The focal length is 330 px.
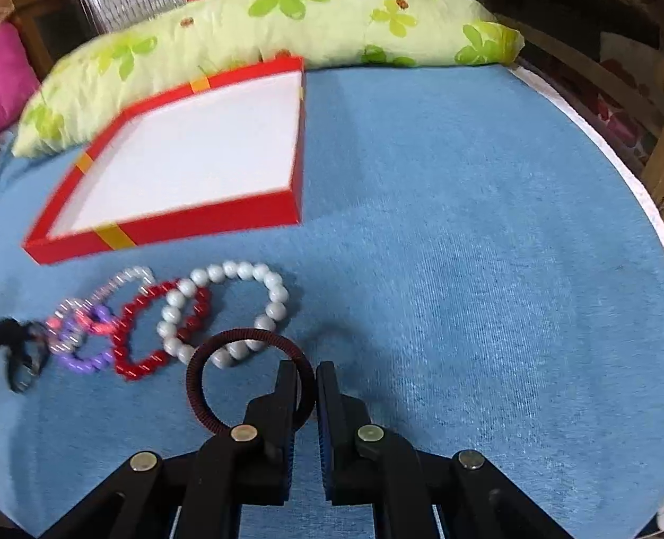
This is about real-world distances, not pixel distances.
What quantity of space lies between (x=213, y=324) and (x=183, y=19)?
0.417 metres

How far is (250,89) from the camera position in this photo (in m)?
0.343

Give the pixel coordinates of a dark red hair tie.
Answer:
[211, 367]

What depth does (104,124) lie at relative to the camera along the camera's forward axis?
35.4 cm

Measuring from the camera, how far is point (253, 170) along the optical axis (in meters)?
0.240

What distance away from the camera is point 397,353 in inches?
5.83

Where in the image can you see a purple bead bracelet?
(84, 364)

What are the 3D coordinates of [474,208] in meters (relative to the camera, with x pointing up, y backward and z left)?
(0.041, -0.199, -0.095)

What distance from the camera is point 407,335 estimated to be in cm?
15.3

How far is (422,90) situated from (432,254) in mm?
233

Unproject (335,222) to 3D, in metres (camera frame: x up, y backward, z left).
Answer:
(0.029, -0.202, -0.002)

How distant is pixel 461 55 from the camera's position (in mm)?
340

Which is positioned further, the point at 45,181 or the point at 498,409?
the point at 45,181

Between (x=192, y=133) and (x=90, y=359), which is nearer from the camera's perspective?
(x=90, y=359)

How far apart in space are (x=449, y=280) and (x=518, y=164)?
0.139 meters

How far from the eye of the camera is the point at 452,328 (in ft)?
0.499

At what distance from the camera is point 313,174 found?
0.235 m

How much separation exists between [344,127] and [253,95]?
138 mm

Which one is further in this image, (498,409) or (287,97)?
(287,97)

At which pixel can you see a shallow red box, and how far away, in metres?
(169, 234), 0.203 metres
